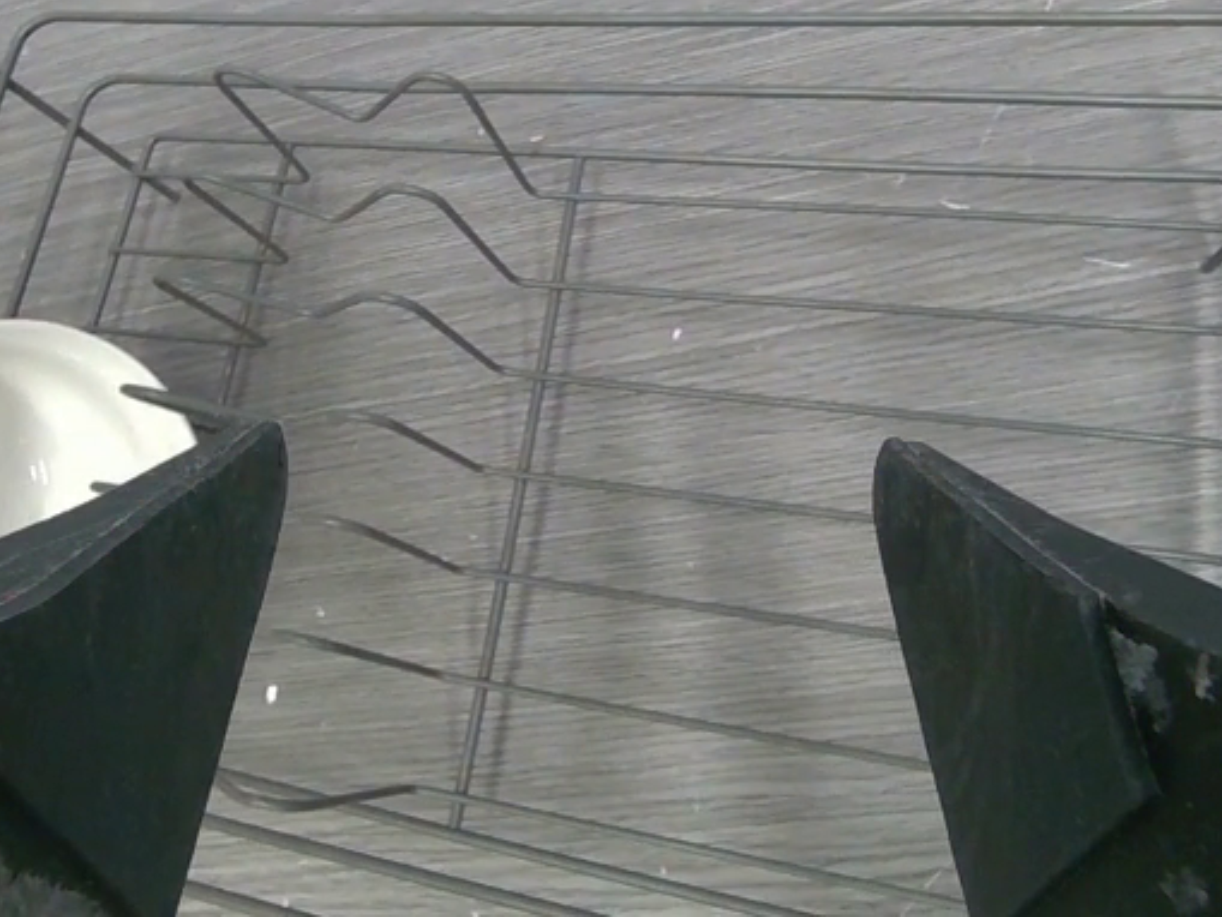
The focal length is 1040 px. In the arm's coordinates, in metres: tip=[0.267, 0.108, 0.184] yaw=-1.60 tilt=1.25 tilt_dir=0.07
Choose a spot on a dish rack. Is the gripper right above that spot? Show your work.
Dish rack: at (596, 258)
Going straight down, the gripper lands at: (744, 599)
Gap right in the picture: about -0.043 m
Gap up in the picture: about 0.114 m
Picture right, in the arm's axes = (cos(yaw), sin(yaw)) = (cos(-1.60), sin(-1.60)) = (-0.029, -1.000)
Picture up, in the arm's axes = (-sin(yaw), cos(yaw)) = (1.000, -0.029)
Move = gap right * picture right + gap up * picture up = -0.043 * (-0.029, -1.000) + 0.114 * (1.000, -0.029) = (0.115, 0.040) m
Goal = tip + move = (0.267, 0.108) + (0.115, 0.040) = (0.382, 0.148) m
Distance to move = sqrt(0.115^2 + 0.040^2) = 0.122 m
Lined up (within 0.02 m)? 0.122 >= 0.02, so no
